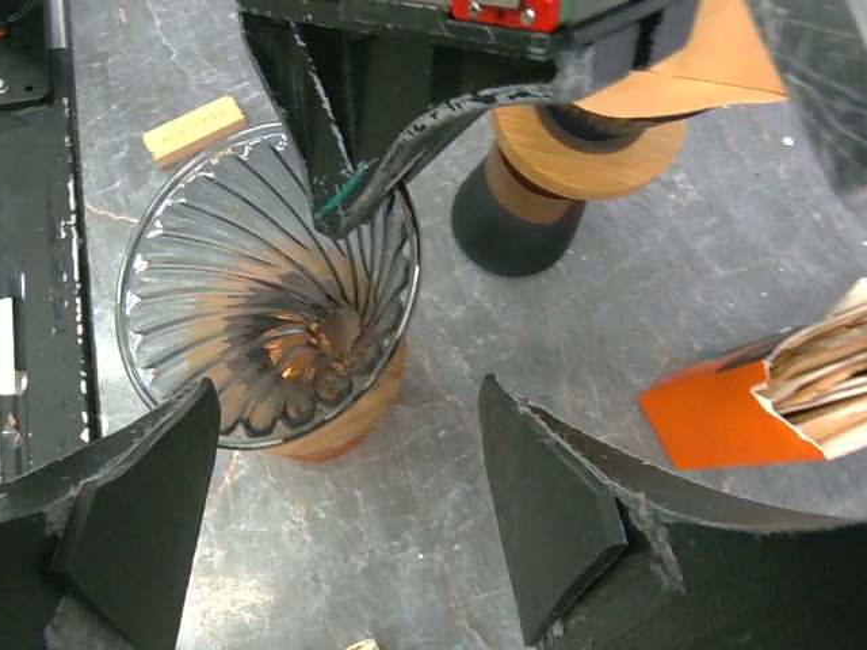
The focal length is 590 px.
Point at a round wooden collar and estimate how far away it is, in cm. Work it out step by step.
Location: (587, 176)
Edge pixels: (499, 146), (669, 164)
Apparent size = √((669 − 499)² + (164 − 146)²) = 171 px
Physical size ≈ 8.4 cm
Distance = focal length × physical size ÷ apparent size = 590 × 8.4 ÷ 171 = 29.0 cm
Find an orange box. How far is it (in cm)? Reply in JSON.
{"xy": [718, 427], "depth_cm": 32.6}
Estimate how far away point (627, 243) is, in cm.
43.5
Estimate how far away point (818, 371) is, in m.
0.286
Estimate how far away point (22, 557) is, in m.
0.061
